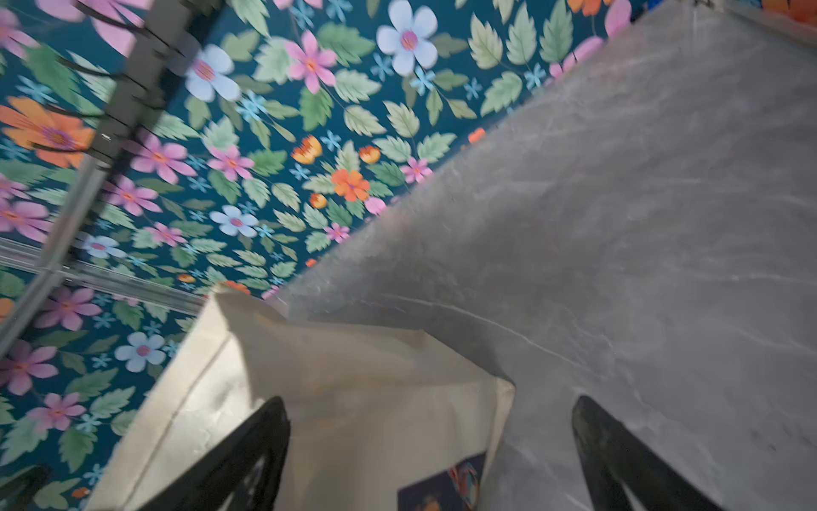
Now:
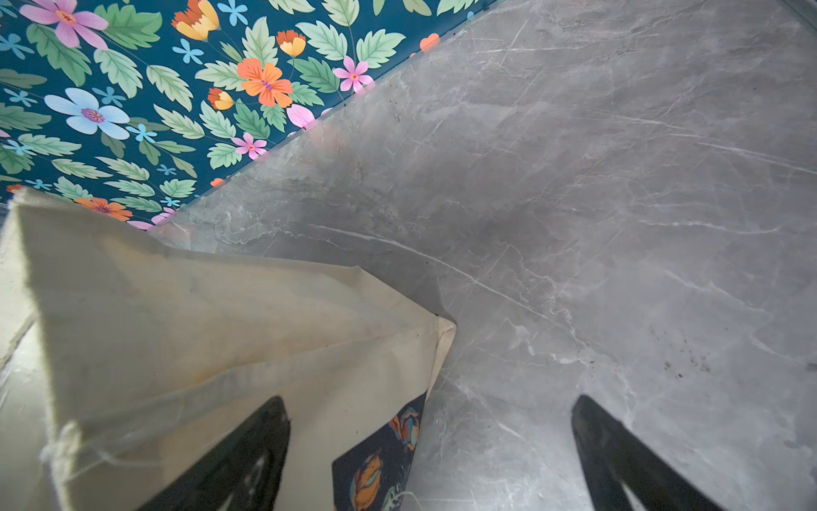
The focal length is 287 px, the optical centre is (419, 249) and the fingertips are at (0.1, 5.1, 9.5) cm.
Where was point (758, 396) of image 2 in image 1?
out of view
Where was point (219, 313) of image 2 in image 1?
[322, 356]
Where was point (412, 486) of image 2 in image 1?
out of view
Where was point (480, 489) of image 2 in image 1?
out of view
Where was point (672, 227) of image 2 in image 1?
[731, 281]
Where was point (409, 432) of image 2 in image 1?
[468, 489]
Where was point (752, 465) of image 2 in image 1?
out of view
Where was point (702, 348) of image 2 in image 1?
[795, 415]
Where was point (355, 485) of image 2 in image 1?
out of view
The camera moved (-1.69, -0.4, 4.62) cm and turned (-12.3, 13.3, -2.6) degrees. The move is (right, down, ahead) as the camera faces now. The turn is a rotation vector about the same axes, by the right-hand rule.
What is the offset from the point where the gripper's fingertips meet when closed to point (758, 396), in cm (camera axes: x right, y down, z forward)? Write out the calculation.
In image 1: out of view, so can't triangulate
Estimated depth ≈ 19.1 cm
Right of the camera ≈ 22.7 cm
Down from the camera ≈ 9.3 cm
From the fingertips = (right, down, depth) − fingertips = (22.7, 9.3, 19.1) − (0.1, 5.1, 9.5) = (22.6, 4.2, 9.6) cm
Between the fingers? no
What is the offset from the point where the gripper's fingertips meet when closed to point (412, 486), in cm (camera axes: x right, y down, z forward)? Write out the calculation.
In image 1: out of view, so can't triangulate
Estimated depth ≈ 27.0 cm
Right of the camera ≈ -0.6 cm
Down from the camera ≈ 20.9 cm
From the fingertips = (right, down, depth) − fingertips = (-0.6, 20.9, 27.0) − (0.1, 5.1, 9.5) = (-0.7, 15.8, 17.5) cm
Between the fingers? no
